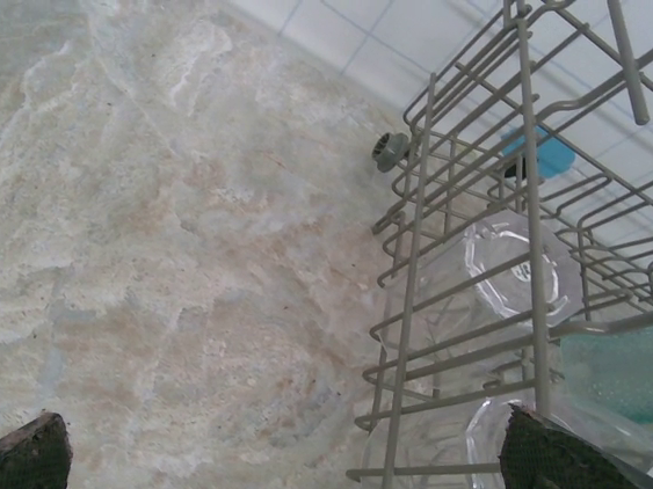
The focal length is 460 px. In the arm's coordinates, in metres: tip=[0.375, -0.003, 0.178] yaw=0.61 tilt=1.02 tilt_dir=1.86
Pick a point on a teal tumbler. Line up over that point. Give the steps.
Teal tumbler: at (612, 371)
Spot straight below the gripper: (137, 477)
Offset right in the picture: about 0.292 m
Offset up in the picture: about 0.065 m
Picture right, in the arm's axes = (cos(yaw), sin(yaw)) = (cos(0.61), sin(0.61)) = (0.820, 0.573)
Picture up, in the arm's axes = (-sin(yaw), cos(yaw)) = (-0.573, 0.820)
Move = offset right * picture right + offset up * picture up = 0.292 * (0.820, 0.573) + 0.065 * (-0.573, 0.820) = (0.202, 0.221) m
Goal = tip + move = (0.375, -0.003) + (0.202, 0.221) = (0.577, 0.218) m
Length of the move = sqrt(0.202^2 + 0.221^2) = 0.299 m
Already lined up (within 0.02 m)? 0.299 >= 0.02, so no
